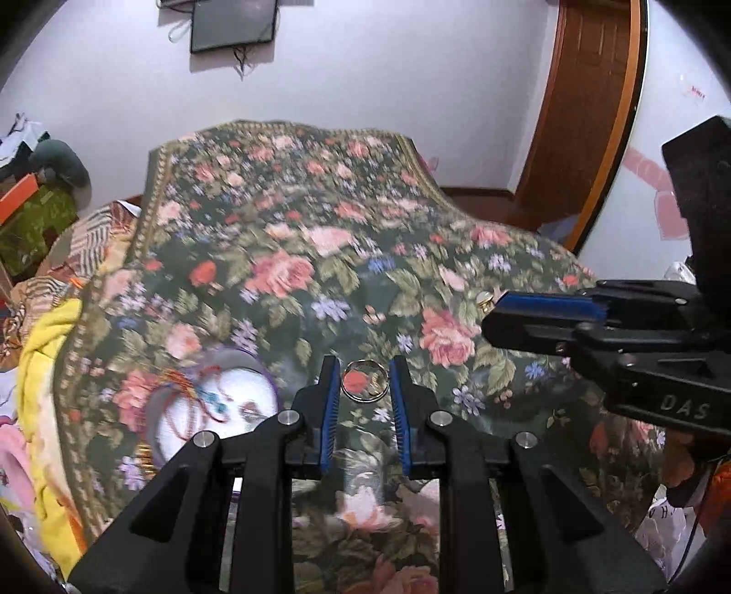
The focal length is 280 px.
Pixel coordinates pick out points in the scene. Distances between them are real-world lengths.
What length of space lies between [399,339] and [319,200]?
283mm

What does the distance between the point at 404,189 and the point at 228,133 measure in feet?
1.619

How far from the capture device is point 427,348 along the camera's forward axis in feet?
0.765

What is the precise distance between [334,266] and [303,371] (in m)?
0.102

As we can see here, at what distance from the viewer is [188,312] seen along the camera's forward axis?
0.216 meters

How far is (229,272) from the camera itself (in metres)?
0.238

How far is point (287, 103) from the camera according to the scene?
1148 millimetres

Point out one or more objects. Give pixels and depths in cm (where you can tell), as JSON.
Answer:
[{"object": "wooden door", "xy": [580, 115]}, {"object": "purple heart-shaped box", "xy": [218, 411], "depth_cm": 15.1}, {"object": "floral bedspread", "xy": [320, 257], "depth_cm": 27.0}, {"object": "silver-gold ring", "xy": [365, 387]}]

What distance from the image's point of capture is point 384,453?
165mm

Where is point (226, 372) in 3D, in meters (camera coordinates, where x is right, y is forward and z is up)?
(-0.097, 0.172, -0.054)

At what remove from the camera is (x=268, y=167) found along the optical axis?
23.17 inches

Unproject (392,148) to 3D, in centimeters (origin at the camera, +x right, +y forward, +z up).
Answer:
(7.5, 74.8, 43.2)

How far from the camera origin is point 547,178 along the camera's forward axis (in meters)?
1.653

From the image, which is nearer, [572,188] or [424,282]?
[424,282]

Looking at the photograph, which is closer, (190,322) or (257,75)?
(190,322)

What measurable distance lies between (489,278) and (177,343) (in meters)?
0.303

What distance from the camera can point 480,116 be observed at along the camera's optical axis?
1540mm

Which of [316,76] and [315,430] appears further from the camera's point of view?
[316,76]
